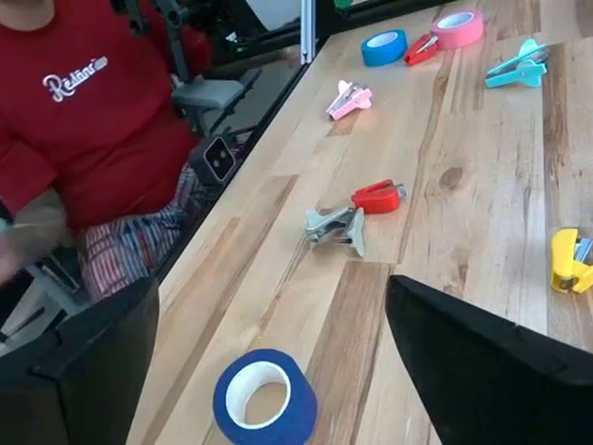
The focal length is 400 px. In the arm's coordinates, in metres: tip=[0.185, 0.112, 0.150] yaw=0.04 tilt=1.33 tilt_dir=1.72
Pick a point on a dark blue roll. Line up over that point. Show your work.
Dark blue roll: at (264, 396)
Going straight down, the gripper lands: below the image
Offset right in the image ≈ -0.066 m
Offset up in the image ≈ 0.074 m
Image right, in the arm's axes = (cos(yaw), sin(yaw)) = (cos(0.04), sin(0.04)) = (0.999, 0.040)
Image up, in the arm's axes = (-sin(yaw), cos(yaw)) = (-0.040, 0.999)
Move = offset right · image right + offset up · image up = -0.066 · (0.999, 0.040) + 0.074 · (-0.040, 0.999) = (-0.069, 0.071) m
New position = tip + move = (0.185, 0.112) + (-0.069, 0.071) = (0.116, 0.183) m
Distance to move = √((-0.069)² + 0.071²) = 0.099 m
Lined up to begin with (within 0.02 m)? 0.099 ≥ 0.02, so no
